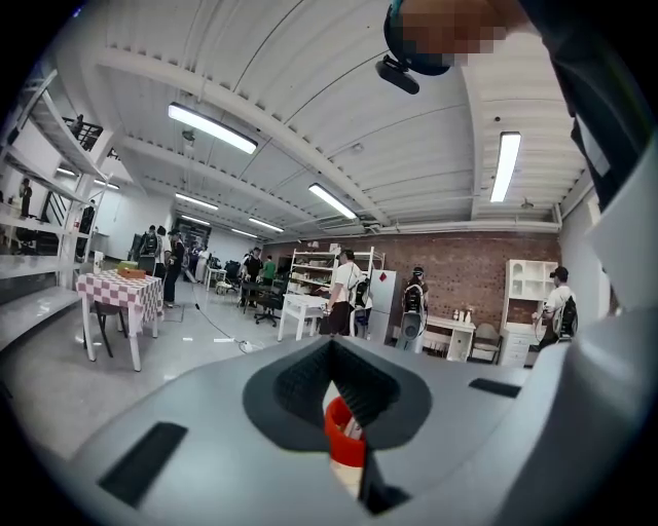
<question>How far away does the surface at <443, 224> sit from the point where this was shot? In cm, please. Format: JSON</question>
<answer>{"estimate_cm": 250.6}</answer>
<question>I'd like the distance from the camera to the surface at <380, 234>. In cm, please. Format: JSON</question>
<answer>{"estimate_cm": 381.5}</answer>
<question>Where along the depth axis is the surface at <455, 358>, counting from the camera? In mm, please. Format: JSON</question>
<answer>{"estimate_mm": 2036}</answer>
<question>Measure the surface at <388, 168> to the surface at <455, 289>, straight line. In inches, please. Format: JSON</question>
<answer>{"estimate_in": 99.4}</answer>
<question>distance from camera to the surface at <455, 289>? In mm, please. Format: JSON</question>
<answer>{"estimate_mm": 2494}</answer>
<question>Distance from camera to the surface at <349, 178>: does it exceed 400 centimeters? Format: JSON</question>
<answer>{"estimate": false}</answer>
